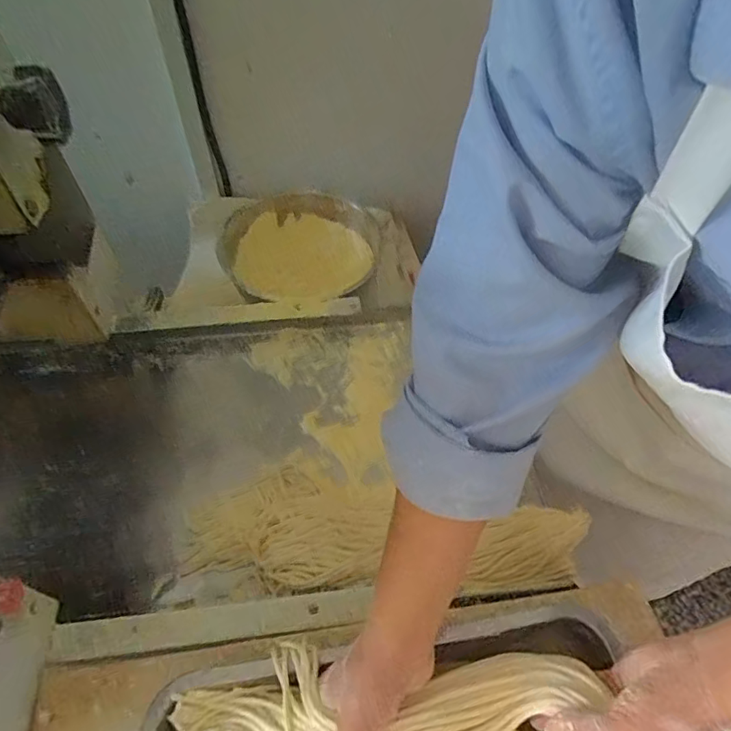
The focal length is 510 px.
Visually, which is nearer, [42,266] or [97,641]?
[97,641]

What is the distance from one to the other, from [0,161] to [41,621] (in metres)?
0.424

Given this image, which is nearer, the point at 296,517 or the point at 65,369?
the point at 296,517

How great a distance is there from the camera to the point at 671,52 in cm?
17.4

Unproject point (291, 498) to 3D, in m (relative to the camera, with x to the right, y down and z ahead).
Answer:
(-0.086, 0.155, 0.597)

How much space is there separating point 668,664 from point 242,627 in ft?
1.197

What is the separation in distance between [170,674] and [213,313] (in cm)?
43.8

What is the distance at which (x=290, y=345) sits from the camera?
29.83 inches

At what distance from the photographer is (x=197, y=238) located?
3.010 ft

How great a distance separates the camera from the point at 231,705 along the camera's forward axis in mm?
404

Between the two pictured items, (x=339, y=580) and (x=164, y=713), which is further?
(x=339, y=580)

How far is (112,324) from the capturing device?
67.3 centimetres

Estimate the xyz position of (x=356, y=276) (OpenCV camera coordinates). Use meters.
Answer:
(-0.016, -0.160, 0.927)

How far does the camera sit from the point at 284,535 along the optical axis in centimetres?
56.9

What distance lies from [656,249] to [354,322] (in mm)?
559

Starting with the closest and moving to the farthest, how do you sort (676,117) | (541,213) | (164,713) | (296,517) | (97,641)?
(676,117) → (541,213) → (164,713) → (97,641) → (296,517)

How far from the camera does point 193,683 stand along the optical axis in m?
0.407

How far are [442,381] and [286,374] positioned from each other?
0.448 metres

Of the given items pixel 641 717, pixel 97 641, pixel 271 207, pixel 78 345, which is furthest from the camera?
pixel 271 207

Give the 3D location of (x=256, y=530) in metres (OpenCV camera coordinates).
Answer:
(-0.124, 0.187, 0.580)

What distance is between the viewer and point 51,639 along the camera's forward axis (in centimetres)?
46.4

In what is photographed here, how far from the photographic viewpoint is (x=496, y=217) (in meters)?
0.249

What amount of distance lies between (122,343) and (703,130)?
68.4cm
